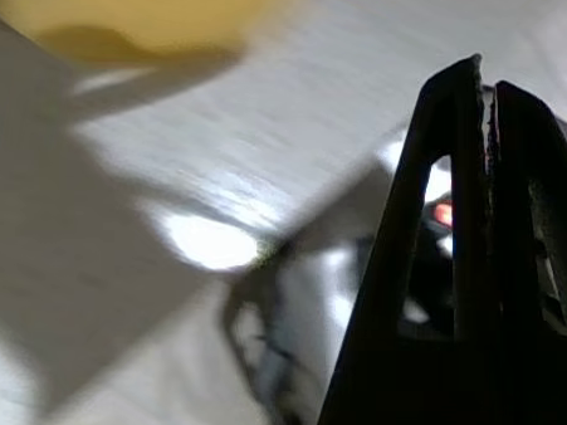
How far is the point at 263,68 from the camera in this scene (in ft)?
1.083

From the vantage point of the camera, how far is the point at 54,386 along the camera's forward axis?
334 mm

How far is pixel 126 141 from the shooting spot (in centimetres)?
32.3

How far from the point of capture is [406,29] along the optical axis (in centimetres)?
34.1

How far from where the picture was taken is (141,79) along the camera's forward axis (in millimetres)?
320

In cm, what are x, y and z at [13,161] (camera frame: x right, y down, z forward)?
(-9.7, -2.0, 31.5)

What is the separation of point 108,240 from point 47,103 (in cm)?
5.7

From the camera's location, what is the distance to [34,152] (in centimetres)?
31.6

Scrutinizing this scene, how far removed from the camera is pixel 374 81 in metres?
0.343

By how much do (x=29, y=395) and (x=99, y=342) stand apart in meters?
0.031

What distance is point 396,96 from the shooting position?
34.7 cm

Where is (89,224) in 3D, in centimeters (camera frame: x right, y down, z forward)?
(-7.2, 0.3, 32.6)

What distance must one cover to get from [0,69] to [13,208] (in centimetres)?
5.1

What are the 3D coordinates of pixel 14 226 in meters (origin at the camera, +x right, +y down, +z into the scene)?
(-0.097, 0.004, 0.319)

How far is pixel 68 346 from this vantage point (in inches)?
13.11

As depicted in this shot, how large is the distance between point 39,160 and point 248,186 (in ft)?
0.259
